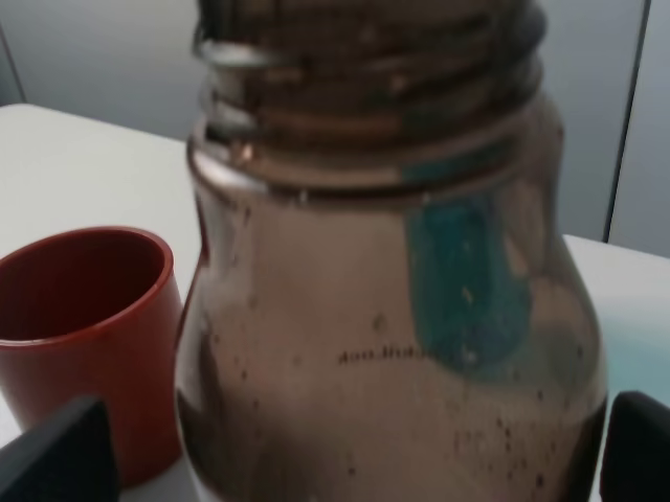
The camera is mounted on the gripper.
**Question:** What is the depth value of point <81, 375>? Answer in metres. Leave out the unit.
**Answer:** 0.227

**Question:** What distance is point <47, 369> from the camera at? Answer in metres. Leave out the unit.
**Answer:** 0.223

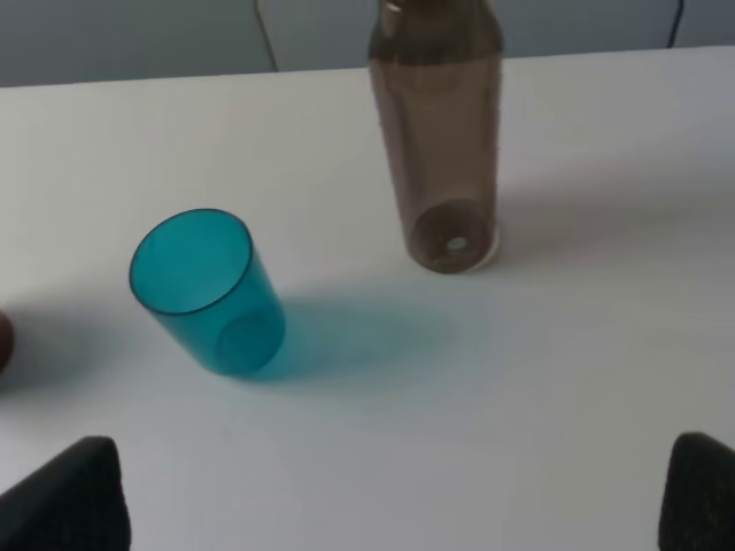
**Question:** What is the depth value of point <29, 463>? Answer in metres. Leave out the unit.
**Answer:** 0.438

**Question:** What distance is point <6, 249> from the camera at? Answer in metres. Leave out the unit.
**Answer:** 0.533

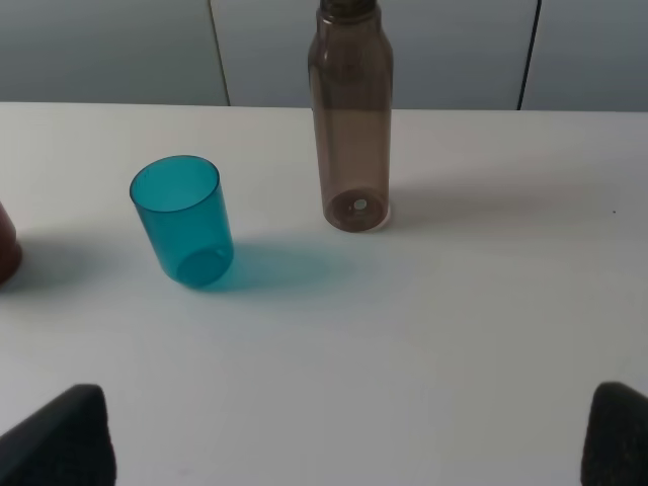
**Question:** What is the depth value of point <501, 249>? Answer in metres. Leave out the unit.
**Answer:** 0.542

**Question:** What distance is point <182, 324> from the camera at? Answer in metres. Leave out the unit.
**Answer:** 0.497

